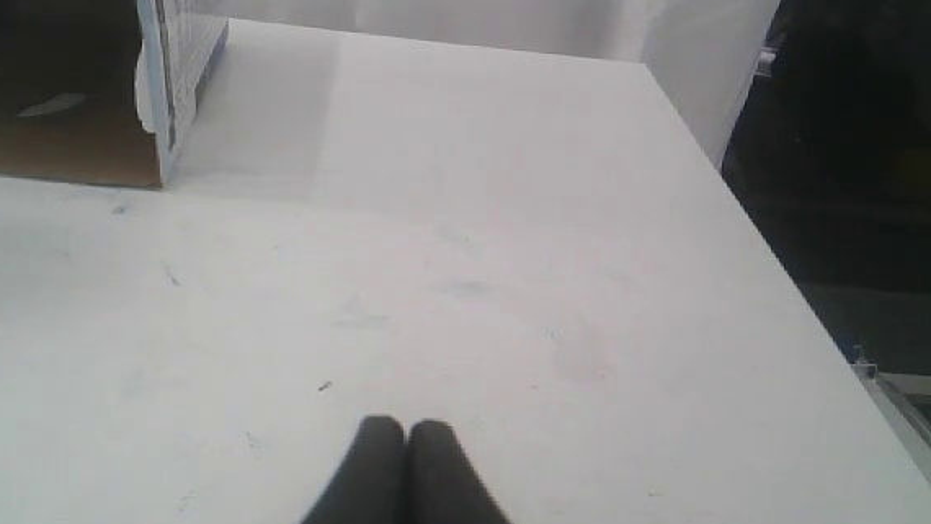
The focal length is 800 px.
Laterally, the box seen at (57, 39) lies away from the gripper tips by 0.17m left.
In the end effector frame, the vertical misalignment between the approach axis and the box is 0.04m up.
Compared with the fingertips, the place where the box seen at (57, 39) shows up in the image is higher.
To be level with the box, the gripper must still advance 0.33m.
